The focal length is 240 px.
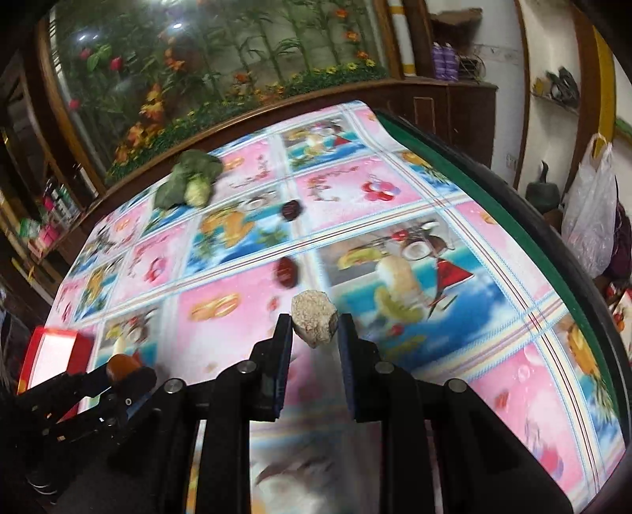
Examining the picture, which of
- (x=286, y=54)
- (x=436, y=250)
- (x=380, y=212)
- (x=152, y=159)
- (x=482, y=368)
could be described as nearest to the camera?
(x=482, y=368)

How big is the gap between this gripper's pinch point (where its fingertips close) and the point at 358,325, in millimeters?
36

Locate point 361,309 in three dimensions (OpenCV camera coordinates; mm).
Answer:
(32, 33, 159)

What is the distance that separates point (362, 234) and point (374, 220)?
20 millimetres

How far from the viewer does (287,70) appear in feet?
2.914

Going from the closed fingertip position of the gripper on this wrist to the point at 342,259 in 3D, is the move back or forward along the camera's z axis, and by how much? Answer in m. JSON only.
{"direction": "forward", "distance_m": 0.064}

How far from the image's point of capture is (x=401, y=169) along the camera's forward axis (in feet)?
0.873

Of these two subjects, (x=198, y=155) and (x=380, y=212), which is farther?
(x=198, y=155)

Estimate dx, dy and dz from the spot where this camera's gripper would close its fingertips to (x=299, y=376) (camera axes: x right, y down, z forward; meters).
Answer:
(-0.010, 0.034, 0.008)

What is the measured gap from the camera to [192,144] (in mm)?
956

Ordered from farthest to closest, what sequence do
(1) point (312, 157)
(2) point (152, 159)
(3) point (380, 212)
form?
(2) point (152, 159)
(1) point (312, 157)
(3) point (380, 212)

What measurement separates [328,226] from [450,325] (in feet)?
0.455

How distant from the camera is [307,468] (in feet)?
0.318

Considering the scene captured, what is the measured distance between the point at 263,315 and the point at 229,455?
13.5cm

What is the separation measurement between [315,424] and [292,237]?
16.2 cm

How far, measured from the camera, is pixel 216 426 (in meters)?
0.049

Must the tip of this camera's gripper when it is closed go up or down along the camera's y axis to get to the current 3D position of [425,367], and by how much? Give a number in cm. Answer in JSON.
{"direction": "down", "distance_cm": 2.5}

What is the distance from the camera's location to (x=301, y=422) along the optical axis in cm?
11.7

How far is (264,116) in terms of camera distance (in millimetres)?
942

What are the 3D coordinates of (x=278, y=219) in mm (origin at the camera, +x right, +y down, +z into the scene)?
(-37, -44, 255)

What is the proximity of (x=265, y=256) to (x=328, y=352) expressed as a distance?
0.110 m

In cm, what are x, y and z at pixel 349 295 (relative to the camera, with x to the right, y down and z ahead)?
(2.6, 2.5, 16.9)

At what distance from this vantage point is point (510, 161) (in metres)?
0.957

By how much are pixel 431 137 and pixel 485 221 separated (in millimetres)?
188

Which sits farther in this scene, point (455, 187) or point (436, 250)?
point (455, 187)

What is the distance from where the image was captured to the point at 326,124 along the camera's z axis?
14.66 inches

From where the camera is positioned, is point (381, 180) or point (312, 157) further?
point (312, 157)
